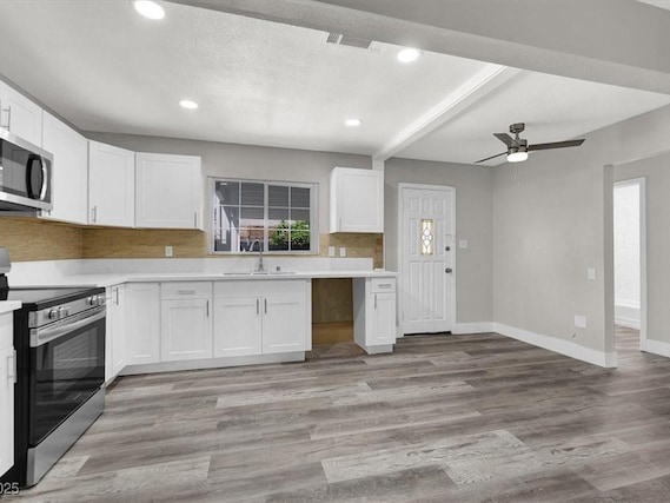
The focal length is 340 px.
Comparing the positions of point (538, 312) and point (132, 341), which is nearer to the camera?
point (132, 341)

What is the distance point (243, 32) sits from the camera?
2.03 metres

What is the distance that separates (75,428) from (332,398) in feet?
5.62

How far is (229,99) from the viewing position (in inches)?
114

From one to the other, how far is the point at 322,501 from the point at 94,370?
70.0 inches

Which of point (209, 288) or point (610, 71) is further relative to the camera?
point (209, 288)

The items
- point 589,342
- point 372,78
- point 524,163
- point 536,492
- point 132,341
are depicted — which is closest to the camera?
point 536,492

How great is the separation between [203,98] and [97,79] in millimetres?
767

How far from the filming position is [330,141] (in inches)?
158

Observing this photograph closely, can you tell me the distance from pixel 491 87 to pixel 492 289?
3.42 meters

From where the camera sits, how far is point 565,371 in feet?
11.1

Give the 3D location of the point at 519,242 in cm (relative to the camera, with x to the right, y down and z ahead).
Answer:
(254, -13, 467)

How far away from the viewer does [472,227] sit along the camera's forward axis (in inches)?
199

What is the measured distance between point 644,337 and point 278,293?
173 inches

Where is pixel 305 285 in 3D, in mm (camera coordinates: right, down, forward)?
(-322, 367, 3622)

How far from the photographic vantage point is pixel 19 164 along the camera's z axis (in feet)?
6.48

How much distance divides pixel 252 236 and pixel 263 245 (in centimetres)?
17

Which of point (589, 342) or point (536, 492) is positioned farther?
point (589, 342)

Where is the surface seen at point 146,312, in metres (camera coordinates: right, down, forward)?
(-1.79, 0.58, 3.16)

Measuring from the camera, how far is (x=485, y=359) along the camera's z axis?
12.2 ft

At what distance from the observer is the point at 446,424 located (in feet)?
7.57

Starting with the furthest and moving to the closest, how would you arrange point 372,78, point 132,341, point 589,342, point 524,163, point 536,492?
point 524,163 > point 589,342 > point 132,341 > point 372,78 > point 536,492

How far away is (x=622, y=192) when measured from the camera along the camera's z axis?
5.83 metres
